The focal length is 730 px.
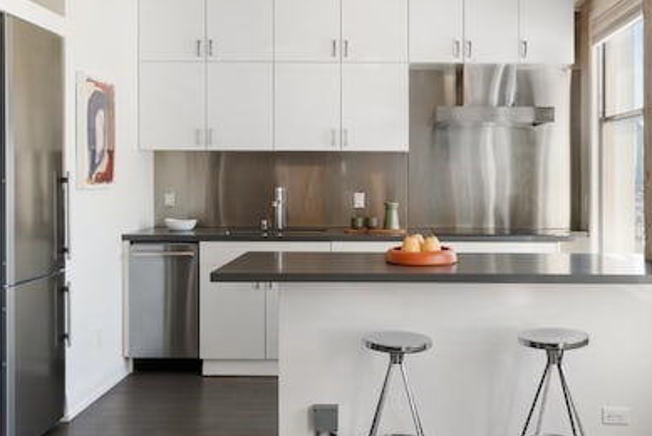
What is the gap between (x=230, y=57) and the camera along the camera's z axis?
203 inches

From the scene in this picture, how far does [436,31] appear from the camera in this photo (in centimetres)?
511

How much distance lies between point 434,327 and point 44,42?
2393mm

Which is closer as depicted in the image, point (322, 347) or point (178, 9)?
point (322, 347)

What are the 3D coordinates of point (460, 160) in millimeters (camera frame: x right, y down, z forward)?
(1030, -445, 5555)

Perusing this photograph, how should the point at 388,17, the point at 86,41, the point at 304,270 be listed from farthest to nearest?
the point at 388,17, the point at 86,41, the point at 304,270

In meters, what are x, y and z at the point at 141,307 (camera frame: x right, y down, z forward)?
(-1.24, 0.60, 4.99)

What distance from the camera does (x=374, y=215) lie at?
5593mm

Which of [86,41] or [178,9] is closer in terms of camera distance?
[86,41]

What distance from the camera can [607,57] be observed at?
5034 mm

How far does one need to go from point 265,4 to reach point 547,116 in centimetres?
213

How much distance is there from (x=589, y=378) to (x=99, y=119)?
309 centimetres

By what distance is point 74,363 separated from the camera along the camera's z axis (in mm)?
4137

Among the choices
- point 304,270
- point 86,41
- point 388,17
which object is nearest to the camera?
point 304,270

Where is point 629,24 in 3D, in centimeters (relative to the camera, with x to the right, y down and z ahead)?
(186, -119, 437)

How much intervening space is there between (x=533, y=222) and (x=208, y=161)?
8.29 feet

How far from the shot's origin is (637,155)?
14.8ft

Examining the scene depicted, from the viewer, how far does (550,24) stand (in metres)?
5.08

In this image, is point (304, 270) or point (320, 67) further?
point (320, 67)

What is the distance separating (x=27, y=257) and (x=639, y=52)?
367 cm

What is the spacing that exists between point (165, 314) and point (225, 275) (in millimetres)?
2113

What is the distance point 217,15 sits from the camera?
5.14 metres

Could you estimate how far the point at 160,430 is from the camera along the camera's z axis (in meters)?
3.92
